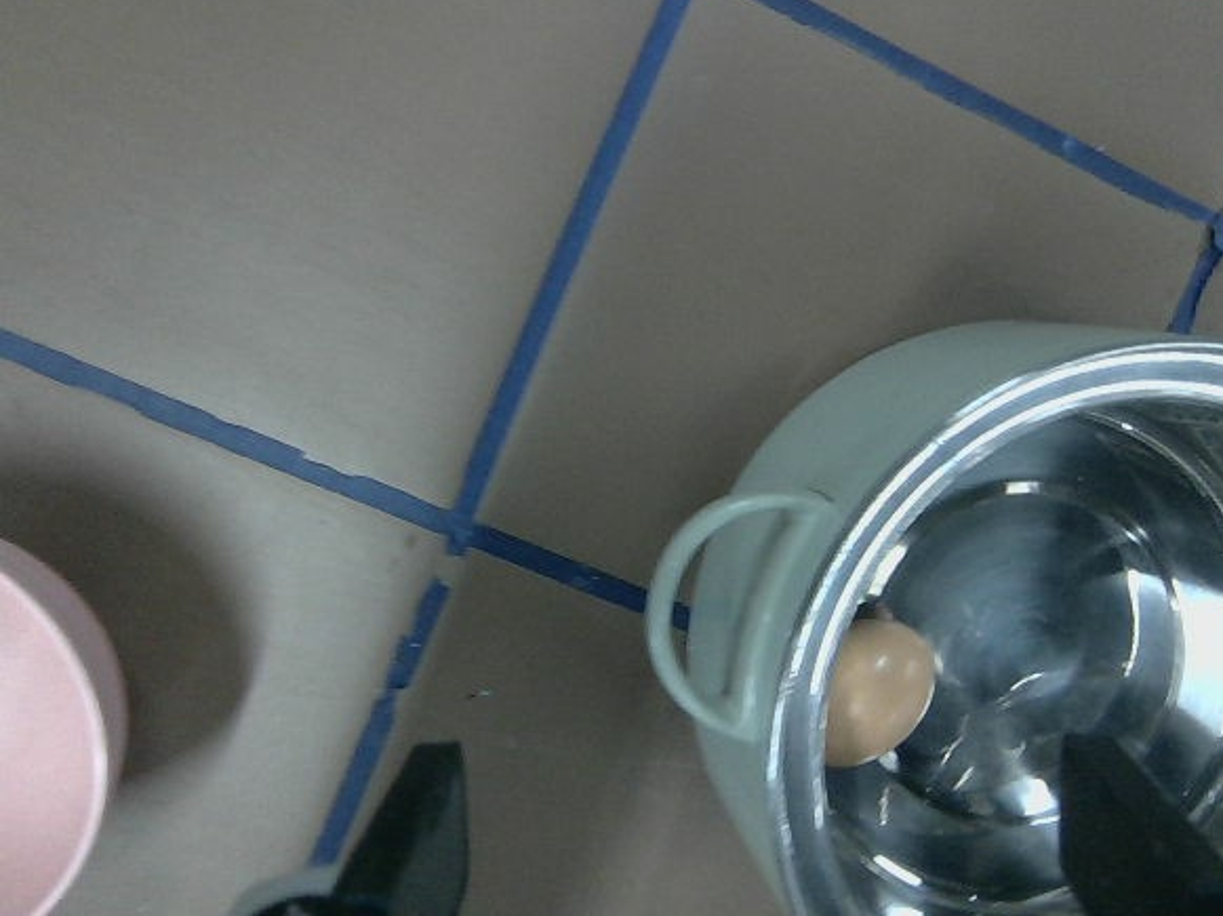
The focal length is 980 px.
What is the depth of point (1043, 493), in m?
0.364
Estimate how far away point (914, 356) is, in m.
0.332
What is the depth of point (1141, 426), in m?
0.349
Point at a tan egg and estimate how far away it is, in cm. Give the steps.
Position in the image: (880, 689)
Edge pixels: (874, 757), (888, 621)
Size in the image = √((888 - 874)² + (757 - 621)²) = 137 px
Actual size ≈ 4.7 cm
Distance = focal length × actual size / size in the image = 980 × 4.7 / 137 = 33.6 cm
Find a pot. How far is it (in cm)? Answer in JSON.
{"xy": [1101, 514], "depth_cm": 36.9}
